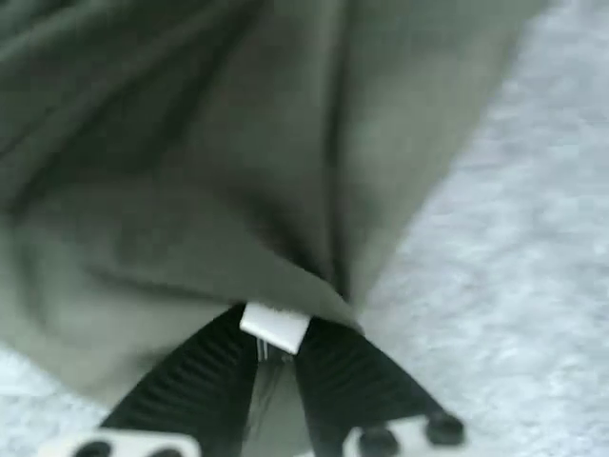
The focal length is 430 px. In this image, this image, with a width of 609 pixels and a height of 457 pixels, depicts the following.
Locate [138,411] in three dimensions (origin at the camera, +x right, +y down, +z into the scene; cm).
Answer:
(-3.1, 3.7, 8.6)

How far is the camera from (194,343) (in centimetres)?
10.6

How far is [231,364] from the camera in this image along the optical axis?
100 millimetres

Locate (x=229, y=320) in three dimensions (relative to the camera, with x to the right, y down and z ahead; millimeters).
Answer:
(-18, 26, 116)

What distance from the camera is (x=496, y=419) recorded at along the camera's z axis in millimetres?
200

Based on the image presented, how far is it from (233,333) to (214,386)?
0.018 meters

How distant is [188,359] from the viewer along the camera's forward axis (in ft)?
0.329

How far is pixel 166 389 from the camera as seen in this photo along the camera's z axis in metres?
0.092

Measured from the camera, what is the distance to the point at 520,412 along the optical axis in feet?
0.647

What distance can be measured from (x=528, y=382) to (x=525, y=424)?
36 mm

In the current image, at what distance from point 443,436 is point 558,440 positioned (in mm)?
186

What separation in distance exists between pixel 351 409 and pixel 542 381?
5.39 inches

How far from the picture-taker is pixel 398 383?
9.3 centimetres

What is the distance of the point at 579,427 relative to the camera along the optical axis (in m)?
0.206

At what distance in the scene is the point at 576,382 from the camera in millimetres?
184

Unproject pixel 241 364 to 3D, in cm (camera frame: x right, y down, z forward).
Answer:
(-1.3, 3.3, 10.3)
